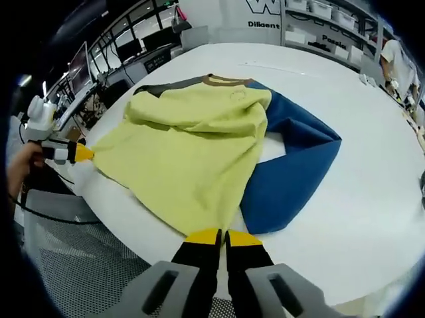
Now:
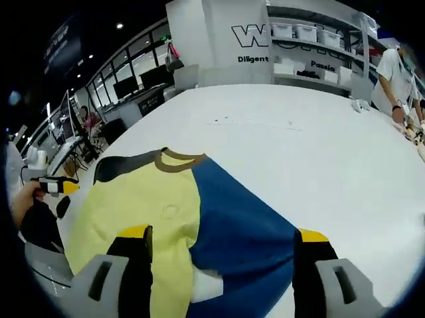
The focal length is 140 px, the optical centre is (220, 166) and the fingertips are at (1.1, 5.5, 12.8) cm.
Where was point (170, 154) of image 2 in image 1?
[217, 77]
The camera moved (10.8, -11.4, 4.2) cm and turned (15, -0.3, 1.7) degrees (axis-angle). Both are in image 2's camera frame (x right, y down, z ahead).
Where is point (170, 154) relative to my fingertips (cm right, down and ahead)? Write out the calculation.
Same point in image 1: (217, 77)
Lens distortion: large, but it mostly cancels out here
Without the rotation = (217, 77) rotated by (-15, 0.3, -1.7) degrees = (216, 122)
Shift in x = 216 − 170 = 46 px
Pixels from centre = 216 − 220 = -4 px
Depth = (focal length × move right − pixels from centre × move ahead) / shift = (140 × 10.8 − (-4) × 4.2) / 46 = (1512 − (-16.8)) / 46 = 1528.8 / 46 = 33.2 cm
Right of the camera ≈ -12.4 cm
Down from the camera ≈ -3.0 cm
From the fingertips = (right, down, depth) − fingertips = (-12.4, -3.0, 33.2) − (1.1, 5.5, 12.8) = (-13.5, -8.5, 20.4) cm
Would the fingertips close on that exact spot? no
